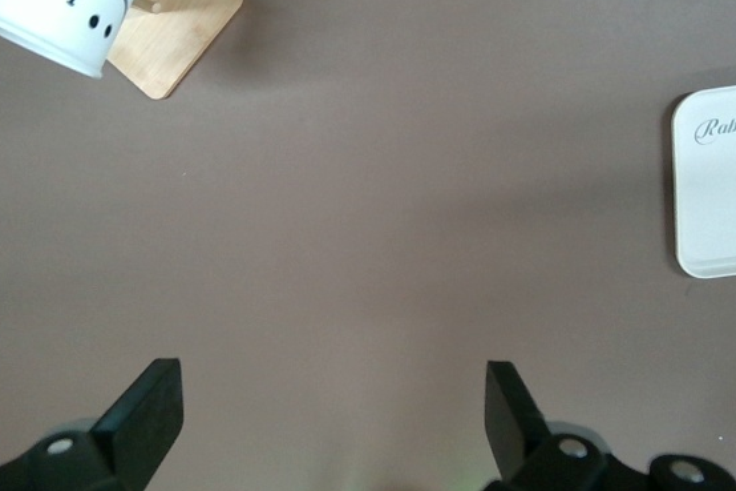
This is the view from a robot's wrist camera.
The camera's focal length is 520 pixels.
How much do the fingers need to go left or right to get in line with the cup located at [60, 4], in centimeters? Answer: It's 17.4 centimeters to the left.
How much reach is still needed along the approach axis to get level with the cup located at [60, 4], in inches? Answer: Roughly 6.2 inches.
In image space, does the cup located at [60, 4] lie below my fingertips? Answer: No.
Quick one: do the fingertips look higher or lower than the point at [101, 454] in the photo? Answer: In the photo, the fingertips appear higher than the point at [101, 454].
